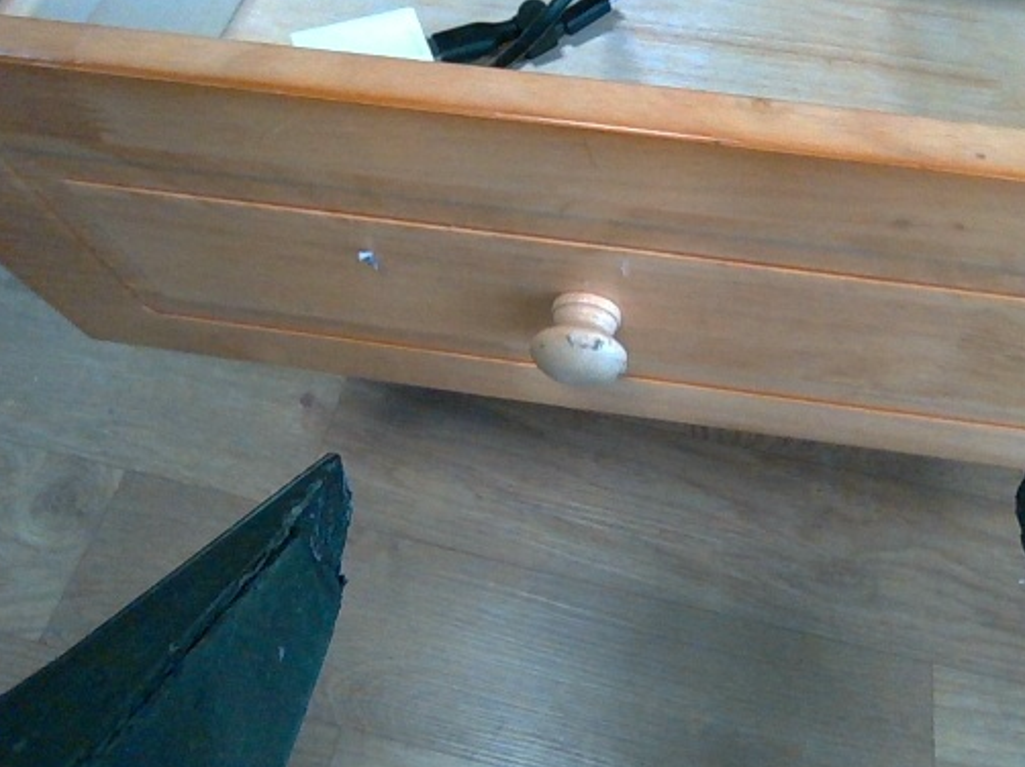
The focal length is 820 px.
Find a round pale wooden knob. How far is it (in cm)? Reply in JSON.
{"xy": [576, 353], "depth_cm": 20.4}
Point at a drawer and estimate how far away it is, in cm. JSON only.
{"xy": [895, 156], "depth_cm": 15.6}
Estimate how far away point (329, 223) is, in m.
0.202
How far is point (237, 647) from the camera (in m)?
0.073
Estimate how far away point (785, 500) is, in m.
0.535
